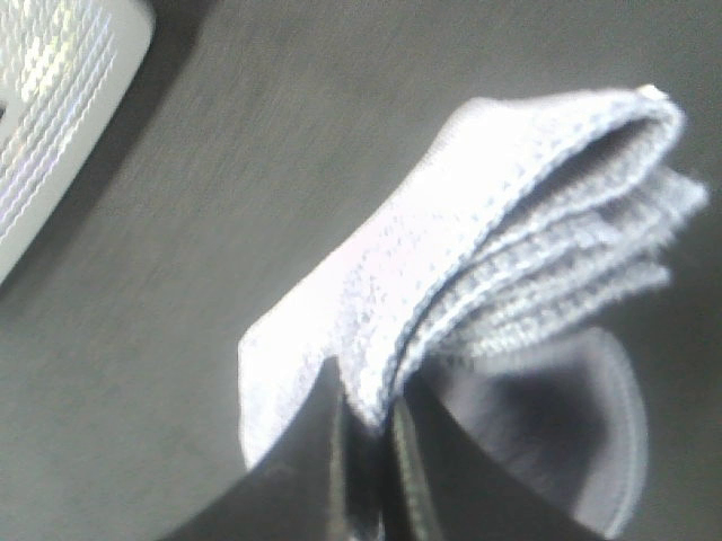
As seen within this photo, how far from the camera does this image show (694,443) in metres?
0.34

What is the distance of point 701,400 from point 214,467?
327 millimetres

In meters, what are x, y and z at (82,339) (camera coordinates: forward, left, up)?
(0.474, 0.232, -0.074)

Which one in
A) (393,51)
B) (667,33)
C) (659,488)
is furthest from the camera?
(393,51)

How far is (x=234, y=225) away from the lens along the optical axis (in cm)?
46.6

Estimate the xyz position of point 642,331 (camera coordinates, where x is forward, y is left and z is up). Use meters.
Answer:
(0.366, -0.180, -0.052)

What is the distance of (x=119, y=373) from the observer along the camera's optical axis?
0.46 m

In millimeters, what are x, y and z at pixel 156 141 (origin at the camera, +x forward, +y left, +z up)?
(512, 185, 99)

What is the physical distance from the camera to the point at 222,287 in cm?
45.3

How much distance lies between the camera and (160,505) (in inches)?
16.33

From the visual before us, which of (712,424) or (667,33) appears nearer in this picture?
(712,424)

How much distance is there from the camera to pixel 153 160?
0.51 meters

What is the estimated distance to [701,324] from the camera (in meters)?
0.36

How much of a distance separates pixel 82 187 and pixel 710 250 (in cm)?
50.7

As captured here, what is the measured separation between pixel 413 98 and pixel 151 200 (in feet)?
0.80

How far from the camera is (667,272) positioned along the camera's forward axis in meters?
0.37

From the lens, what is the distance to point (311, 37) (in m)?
0.50

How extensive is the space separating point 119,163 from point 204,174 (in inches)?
3.57

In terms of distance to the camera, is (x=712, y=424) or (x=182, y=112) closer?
(x=712, y=424)

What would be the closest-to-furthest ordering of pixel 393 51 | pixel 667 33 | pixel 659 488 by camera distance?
pixel 659 488 < pixel 667 33 < pixel 393 51

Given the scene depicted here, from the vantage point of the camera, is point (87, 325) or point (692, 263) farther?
point (87, 325)

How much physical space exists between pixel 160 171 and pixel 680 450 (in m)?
0.45

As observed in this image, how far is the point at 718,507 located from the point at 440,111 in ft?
1.04
